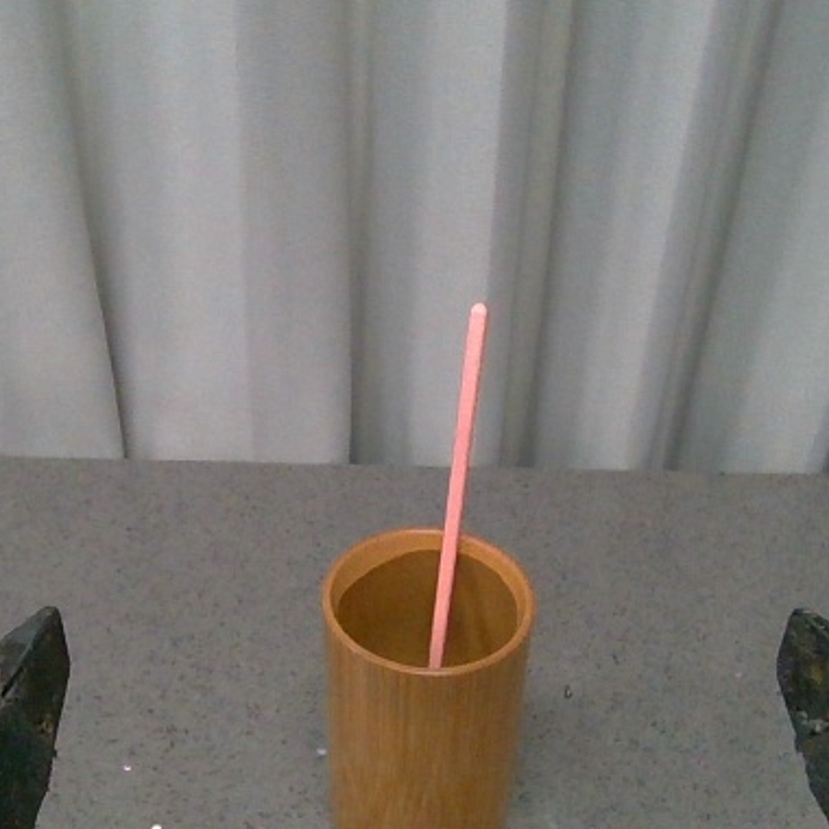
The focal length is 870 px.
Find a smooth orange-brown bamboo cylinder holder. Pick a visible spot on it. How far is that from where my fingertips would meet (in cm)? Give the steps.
Where the fingertips would meet: pixel (402, 631), depth ≈ 10.0 cm
Smooth orange-brown bamboo cylinder holder: pixel (424, 742), depth ≈ 31.7 cm
Ahead = object depth − fingertip depth = 31.7 − 10.0 = 21.7 cm
Right of the fingertips ≈ 2.5 cm
Down from the fingertips ≈ 9.0 cm
Distance = √(ahead² + right² + down²) = √(21.7² + 2.5² + 9.0²) = 23.6 cm
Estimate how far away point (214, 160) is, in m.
0.536
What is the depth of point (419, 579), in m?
0.373
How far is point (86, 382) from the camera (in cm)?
62.1
